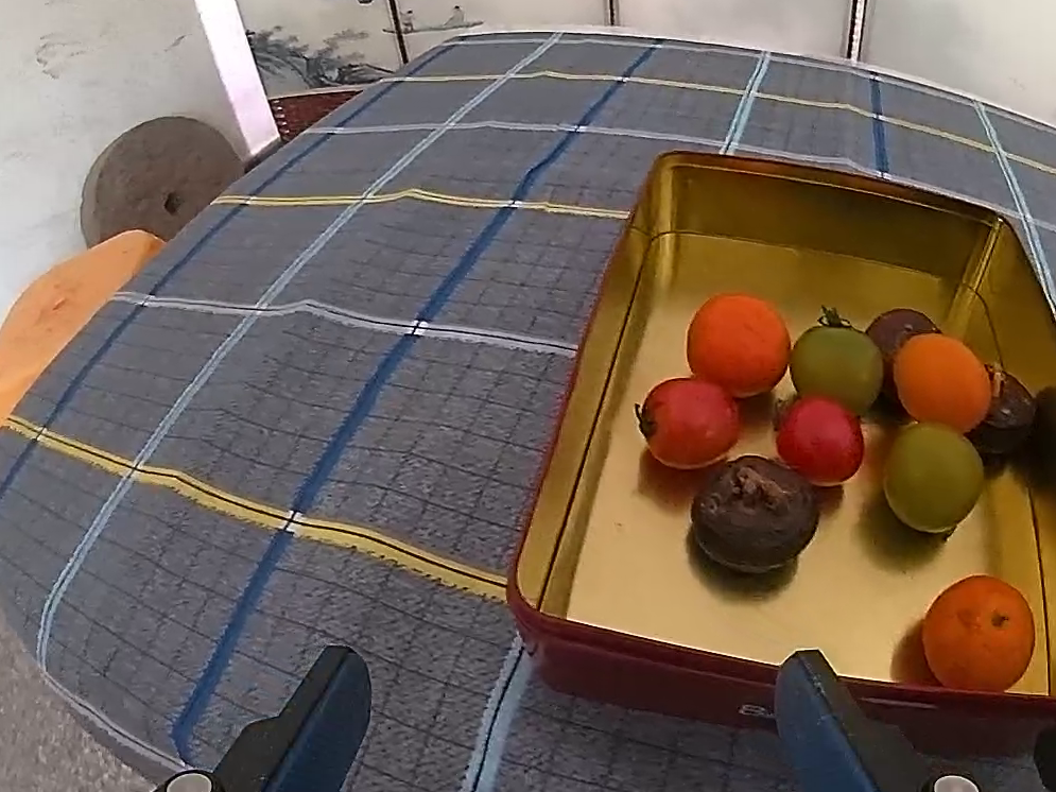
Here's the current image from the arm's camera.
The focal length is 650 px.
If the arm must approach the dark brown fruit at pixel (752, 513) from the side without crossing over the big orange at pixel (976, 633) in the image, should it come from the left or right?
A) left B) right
A

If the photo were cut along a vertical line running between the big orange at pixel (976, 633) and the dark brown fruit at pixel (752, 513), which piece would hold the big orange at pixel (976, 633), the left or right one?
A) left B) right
B

